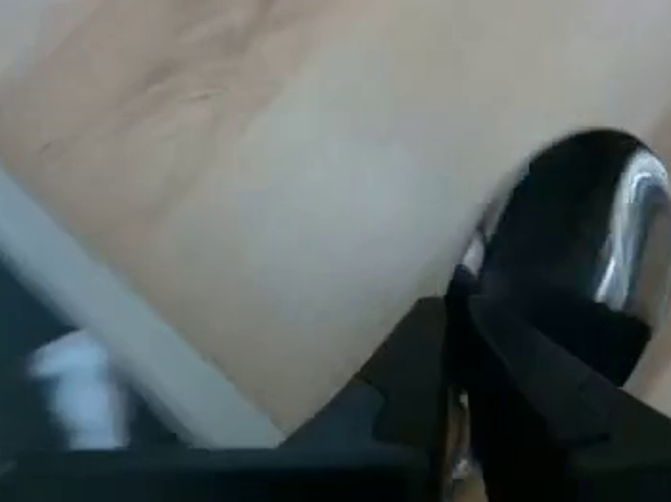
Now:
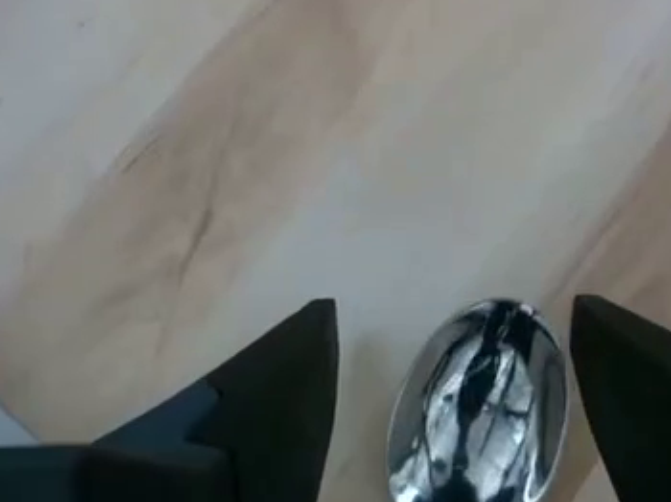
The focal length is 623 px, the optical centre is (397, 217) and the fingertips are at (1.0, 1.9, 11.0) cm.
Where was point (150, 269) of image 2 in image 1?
[200, 42]
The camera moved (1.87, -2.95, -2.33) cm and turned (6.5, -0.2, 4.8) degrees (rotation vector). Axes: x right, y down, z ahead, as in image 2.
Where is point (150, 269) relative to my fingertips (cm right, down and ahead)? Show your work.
In image 1: (200, 42)
Lens distortion: small
Without the rotation = (200, 42) rotated by (-6.5, 0.2, -4.8) degrees = (196, 133)
Shift in y = 133 − 269 = -136 px
Pixels from centre = 133 − 217 = -84 px
Depth = (focal length × move down − pixels from centre × move ahead) ÷ shift = (623 × (-2.95) − (-84) × (-2.33)) ÷ (-136) = (-1837.85 − 195.72) ÷ (-136) = -2033.57 ÷ (-136) = 15.0 cm
Right of the camera = (x − centre x) × depth ÷ focal length = (150 − 397) × 15.0 ÷ 623 = -5.9 cm
Down from the camera = (y − centre y) × depth ÷ focal length = (269 − 217) × 15.0 ÷ 623 = 1.3 cm
Offset = (right, down, depth) − fingertips = (-5.9, 1.3, 15.0) − (1.0, 1.9, 11.0) = (-6.9, -0.6, 4.0) cm
Between the fingers? no
